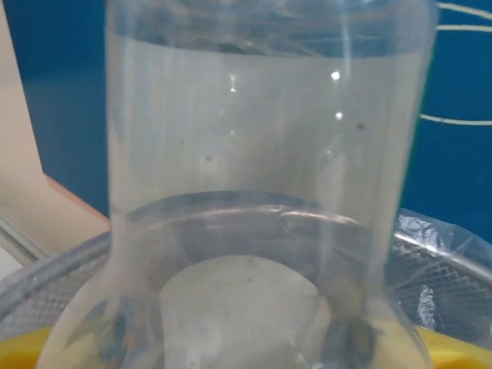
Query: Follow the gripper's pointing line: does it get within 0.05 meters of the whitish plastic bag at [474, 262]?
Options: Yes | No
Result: No
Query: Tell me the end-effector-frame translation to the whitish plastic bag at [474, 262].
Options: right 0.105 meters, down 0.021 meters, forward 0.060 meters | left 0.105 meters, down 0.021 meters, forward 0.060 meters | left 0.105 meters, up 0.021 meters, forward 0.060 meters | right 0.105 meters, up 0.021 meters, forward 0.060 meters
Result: right 0.105 meters, down 0.021 meters, forward 0.060 meters
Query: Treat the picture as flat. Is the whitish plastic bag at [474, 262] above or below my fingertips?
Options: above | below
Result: above
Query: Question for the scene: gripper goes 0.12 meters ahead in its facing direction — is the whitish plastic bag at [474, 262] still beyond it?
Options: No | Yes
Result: No
